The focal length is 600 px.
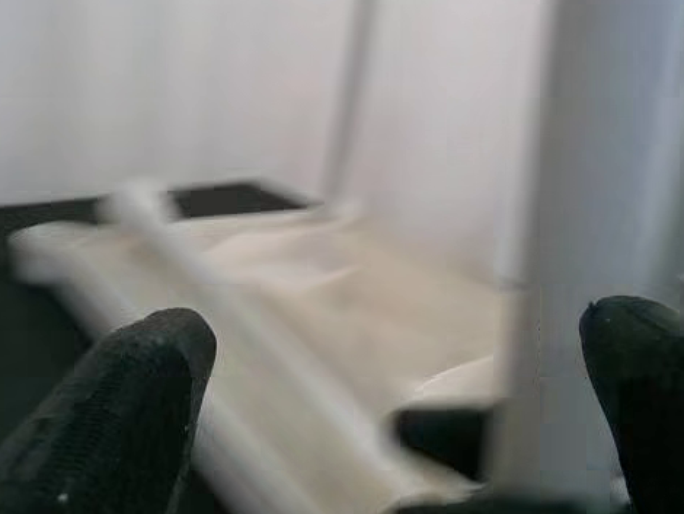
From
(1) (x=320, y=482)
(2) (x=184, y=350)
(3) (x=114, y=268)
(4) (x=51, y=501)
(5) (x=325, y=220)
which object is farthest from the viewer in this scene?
(5) (x=325, y=220)

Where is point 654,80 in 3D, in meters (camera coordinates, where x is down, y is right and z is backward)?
(-0.037, 0.066, -0.123)

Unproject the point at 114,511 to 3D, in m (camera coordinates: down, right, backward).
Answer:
(0.027, -0.024, -0.064)

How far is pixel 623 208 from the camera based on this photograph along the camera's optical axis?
4.88 inches

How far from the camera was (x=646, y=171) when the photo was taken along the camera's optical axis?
12.5 centimetres

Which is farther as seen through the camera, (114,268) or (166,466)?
(114,268)

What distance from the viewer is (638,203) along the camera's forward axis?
0.407 feet

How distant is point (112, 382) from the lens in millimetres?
72

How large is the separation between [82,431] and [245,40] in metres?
0.761

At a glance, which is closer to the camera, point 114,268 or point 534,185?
point 534,185

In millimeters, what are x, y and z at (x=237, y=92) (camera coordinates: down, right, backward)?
(-216, -136, -784)

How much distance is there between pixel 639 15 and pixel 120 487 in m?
0.125

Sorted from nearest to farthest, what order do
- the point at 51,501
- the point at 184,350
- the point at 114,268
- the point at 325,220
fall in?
1. the point at 51,501
2. the point at 184,350
3. the point at 114,268
4. the point at 325,220

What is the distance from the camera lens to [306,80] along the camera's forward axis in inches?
32.66

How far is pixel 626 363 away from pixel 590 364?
0.043 feet

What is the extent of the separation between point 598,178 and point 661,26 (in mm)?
33

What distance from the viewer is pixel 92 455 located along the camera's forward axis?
0.063m

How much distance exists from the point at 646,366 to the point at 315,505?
0.229 meters

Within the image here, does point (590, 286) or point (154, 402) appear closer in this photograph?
point (154, 402)

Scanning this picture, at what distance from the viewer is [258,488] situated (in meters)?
0.285

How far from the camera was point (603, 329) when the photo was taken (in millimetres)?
91

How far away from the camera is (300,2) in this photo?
30.52 inches
